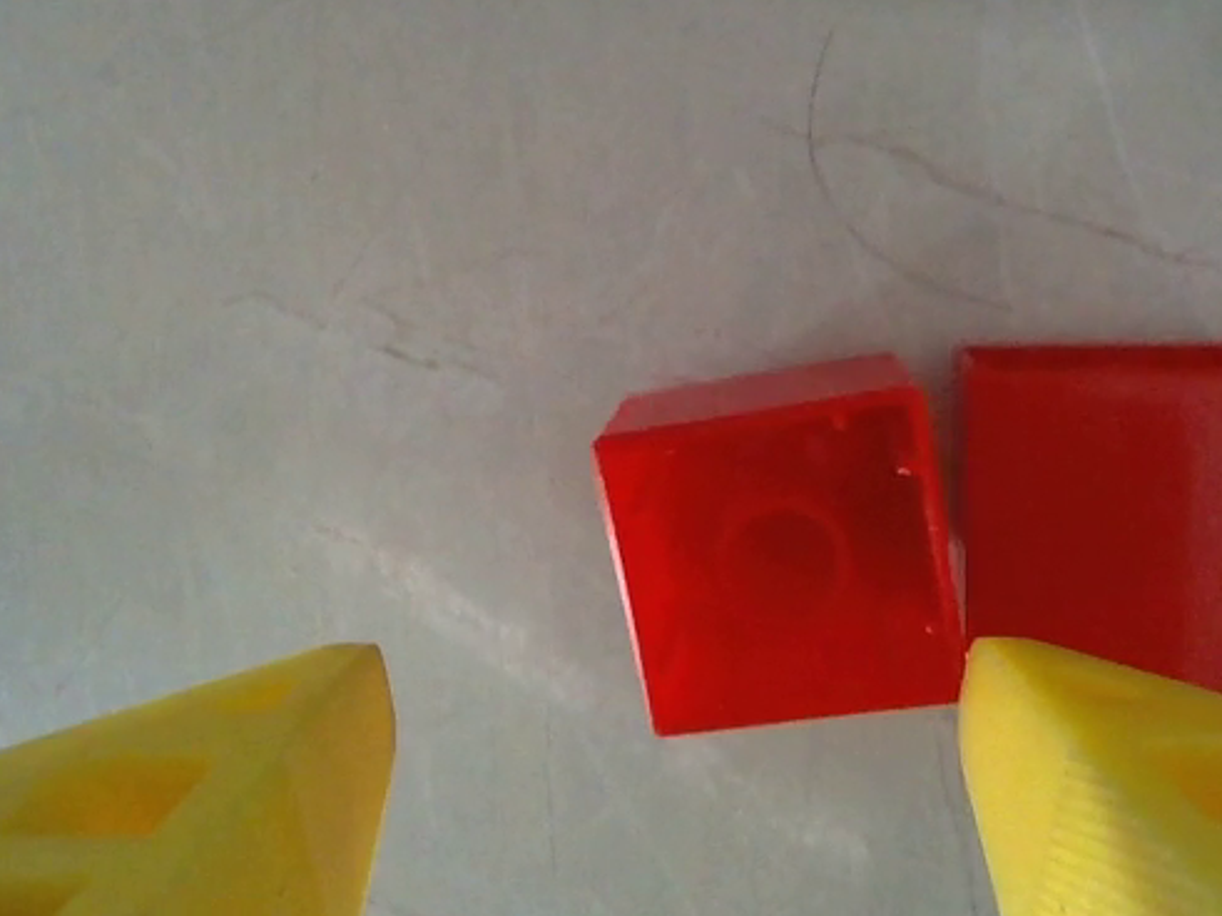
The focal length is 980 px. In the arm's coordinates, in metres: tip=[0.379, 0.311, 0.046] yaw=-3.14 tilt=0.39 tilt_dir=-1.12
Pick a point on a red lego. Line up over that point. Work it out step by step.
Red lego: pixel (782, 541)
Spot straight below the gripper: (684, 664)
Gap right in the picture ≈ 0.009 m
Gap up in the picture ≈ 0.013 m
Picture right, in the arm's axes = (cos(yaw), sin(yaw)) = (cos(-3.14), sin(-3.14)) = (-1.000, -0.002)
Picture up, in the arm's axes = (-sin(yaw), cos(yaw)) = (0.002, -1.000)
Move = gap right · picture right + gap up · picture up = 0.009 · (-1.000, -0.002) + 0.013 · (0.002, -1.000) = (-0.009, -0.013) m
Goal = tip + move = (0.379, 0.311) + (-0.009, -0.013) = (0.370, 0.298) m
Distance to move = √((-0.009)² + (-0.013)²) = 0.016 m
Lined up already (within 0.02 m)? 0.016 < 0.02, so yes
